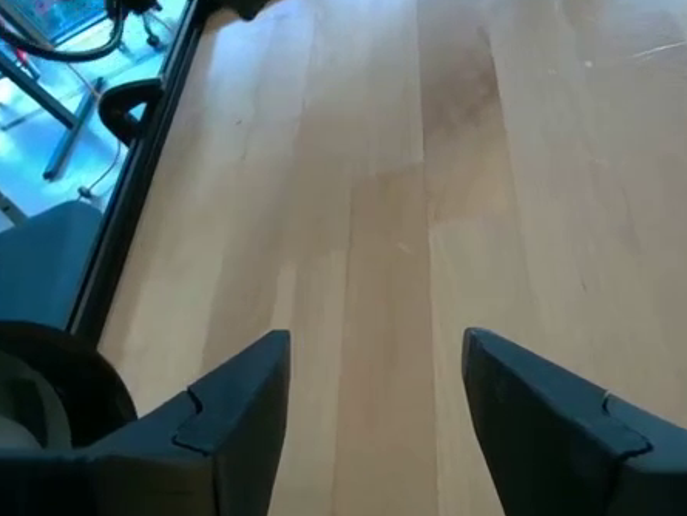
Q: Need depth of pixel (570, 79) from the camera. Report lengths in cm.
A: approximately 30 cm
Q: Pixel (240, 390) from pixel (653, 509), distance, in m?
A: approximately 0.05 m
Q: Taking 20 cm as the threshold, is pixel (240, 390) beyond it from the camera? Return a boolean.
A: false
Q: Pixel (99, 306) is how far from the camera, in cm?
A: approximately 37 cm
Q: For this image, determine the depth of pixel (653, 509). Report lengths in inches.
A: approximately 2 in
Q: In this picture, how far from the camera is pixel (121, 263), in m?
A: approximately 0.39 m
